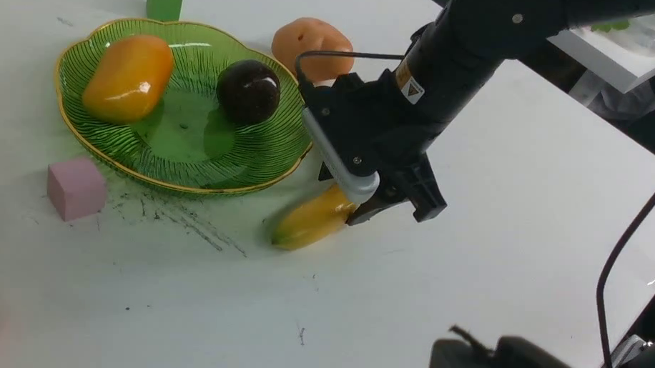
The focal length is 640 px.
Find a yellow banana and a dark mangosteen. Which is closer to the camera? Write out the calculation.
Yellow banana: pixel (306, 221), depth ≈ 54.2 cm
Dark mangosteen: pixel (248, 90), depth ≈ 60.5 cm
Depths: 54.2 < 60.5
Closer: yellow banana
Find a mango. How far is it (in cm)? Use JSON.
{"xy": [127, 78], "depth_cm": 57.9}
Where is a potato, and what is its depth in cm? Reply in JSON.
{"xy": [311, 41], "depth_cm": 69.5}
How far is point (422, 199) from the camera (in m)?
0.50
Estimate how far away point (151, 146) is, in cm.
59.0
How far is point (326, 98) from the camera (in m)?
0.49
